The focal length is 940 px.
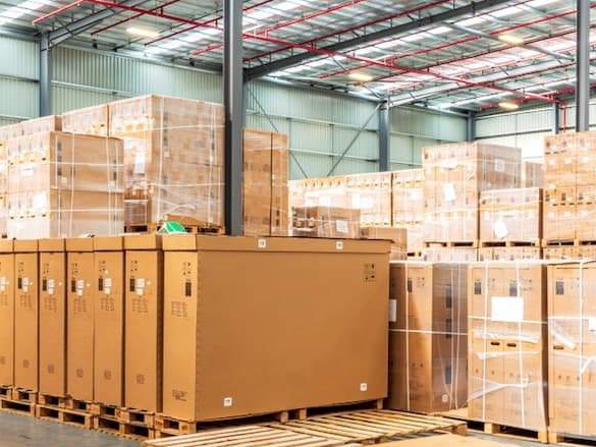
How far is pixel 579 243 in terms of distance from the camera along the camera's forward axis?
390 inches

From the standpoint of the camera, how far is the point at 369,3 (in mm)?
20824

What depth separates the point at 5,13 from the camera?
21.5 metres

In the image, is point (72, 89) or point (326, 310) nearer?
point (326, 310)

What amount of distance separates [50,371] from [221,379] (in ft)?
6.26

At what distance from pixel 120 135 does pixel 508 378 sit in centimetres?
388

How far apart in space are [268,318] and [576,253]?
4.30 metres

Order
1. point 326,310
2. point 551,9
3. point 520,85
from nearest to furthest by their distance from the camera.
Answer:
1. point 326,310
2. point 551,9
3. point 520,85

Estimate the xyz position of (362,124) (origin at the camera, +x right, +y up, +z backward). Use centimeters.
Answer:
(200, 311, -2985)

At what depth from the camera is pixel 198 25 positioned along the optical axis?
68.8 ft

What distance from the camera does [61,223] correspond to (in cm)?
787

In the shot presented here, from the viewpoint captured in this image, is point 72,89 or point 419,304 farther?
point 72,89

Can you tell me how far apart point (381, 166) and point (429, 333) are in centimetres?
2232

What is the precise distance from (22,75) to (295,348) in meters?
17.6

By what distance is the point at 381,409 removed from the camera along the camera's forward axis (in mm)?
7732

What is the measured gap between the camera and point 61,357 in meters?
7.61

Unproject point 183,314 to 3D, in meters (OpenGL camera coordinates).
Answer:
(-0.81, -0.64, -6.58)

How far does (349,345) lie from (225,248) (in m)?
1.44

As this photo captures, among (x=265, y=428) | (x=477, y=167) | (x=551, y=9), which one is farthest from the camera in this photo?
(x=551, y=9)

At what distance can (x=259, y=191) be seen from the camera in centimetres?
882

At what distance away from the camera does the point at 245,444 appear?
17.4 feet

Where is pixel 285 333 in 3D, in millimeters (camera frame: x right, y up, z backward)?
(-95, -825, -7018)

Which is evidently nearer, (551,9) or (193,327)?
(193,327)
